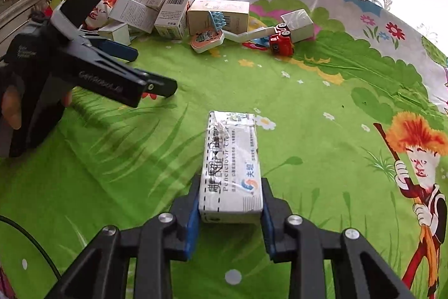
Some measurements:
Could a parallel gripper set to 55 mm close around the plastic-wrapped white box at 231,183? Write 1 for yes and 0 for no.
1
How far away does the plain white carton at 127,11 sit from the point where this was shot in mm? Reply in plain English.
234 mm, roughly.
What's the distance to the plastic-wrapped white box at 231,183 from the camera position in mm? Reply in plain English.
Looks like 100 mm.
